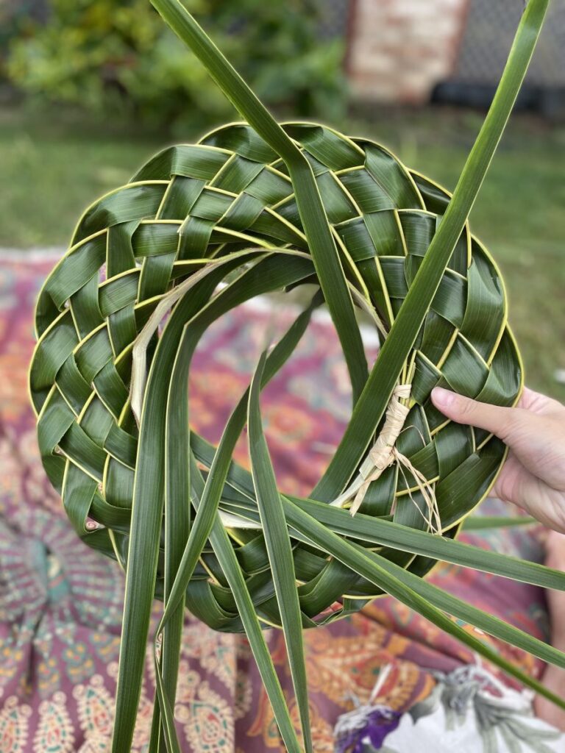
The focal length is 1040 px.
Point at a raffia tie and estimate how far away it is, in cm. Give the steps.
Position in the image: (388, 458)
Edge pixels: (395, 388), (434, 532)
Span in the image = √((434 − 395)² + (532 − 388)²) = 149 px
True span ≈ 10.4 cm
Depth = focal length × true span / span in the image = 1040 × 10.4 / 149 = 72.6 cm
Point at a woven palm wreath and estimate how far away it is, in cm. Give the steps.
Position in the image: (264, 259)
Edge pixels: (38, 315), (516, 368)
Span in the image = √((516 − 38)² + (368 − 315)²) = 481 px
True span ≈ 33.8 cm
Depth = focal length × true span / span in the image = 1040 × 33.8 / 481 = 73.1 cm
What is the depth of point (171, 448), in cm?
73.9
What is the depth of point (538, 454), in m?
0.772
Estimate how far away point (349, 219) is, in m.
0.723
